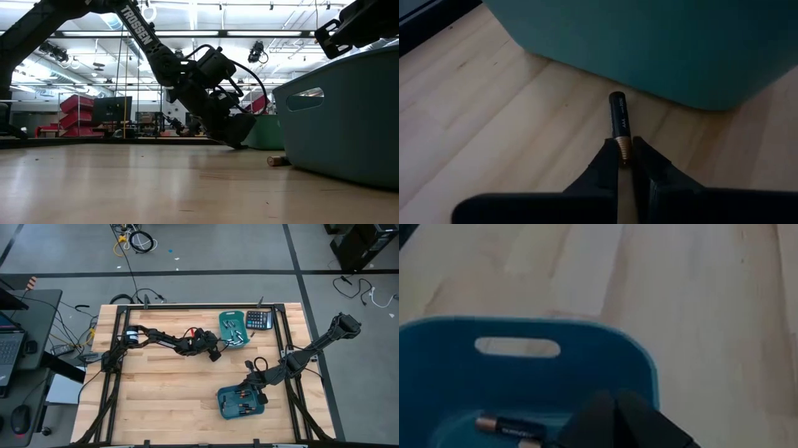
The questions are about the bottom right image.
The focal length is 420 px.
How far does the camera sit from the black-and-copper battery at 512,430? Tell me briefly.
Answer: 10.0in, roughly.
Estimate the camera's range to the spot at pixel 701,420. Answer in a sentence.
Answer: The camera is 10.7in from the spot at pixel 701,420.
closer one? the spot at pixel 431,438 / the spot at pixel 631,335
Answer in a sentence.
Answer: The closer one is the spot at pixel 431,438.
For this image, is the camera closer to the spot at pixel 470,354 or not, when compared with the spot at pixel 652,265? Reply YES or NO.
Answer: YES
32in: is the spot at pixel 789,283 farther than that from the camera? Reply YES or NO.
Answer: NO
